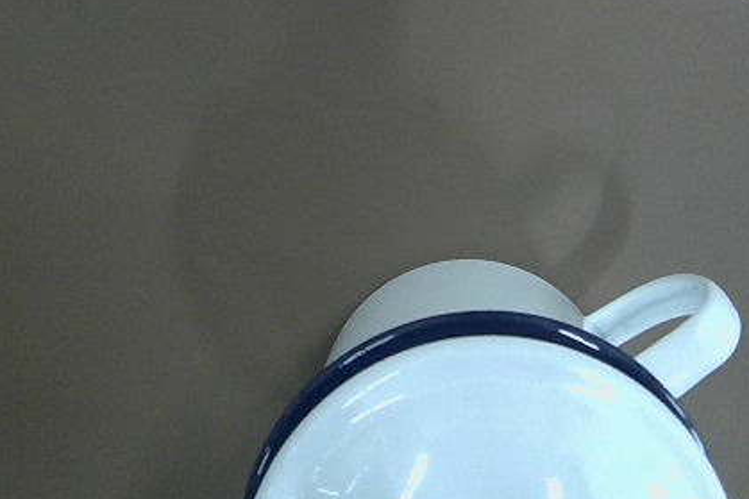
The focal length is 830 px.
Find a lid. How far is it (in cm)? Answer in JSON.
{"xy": [494, 467], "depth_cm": 16.0}
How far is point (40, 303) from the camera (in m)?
0.28
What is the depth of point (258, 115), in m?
0.28
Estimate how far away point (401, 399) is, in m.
0.16
